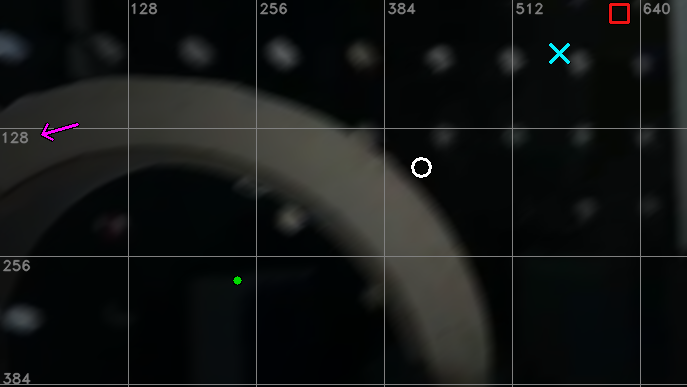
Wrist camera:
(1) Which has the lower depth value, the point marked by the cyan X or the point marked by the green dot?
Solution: point marked by the green dot
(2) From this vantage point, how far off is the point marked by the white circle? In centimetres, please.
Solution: 27.5
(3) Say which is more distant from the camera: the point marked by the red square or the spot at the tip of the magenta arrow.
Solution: point marked by the red square
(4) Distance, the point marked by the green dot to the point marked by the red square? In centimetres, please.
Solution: 20.4
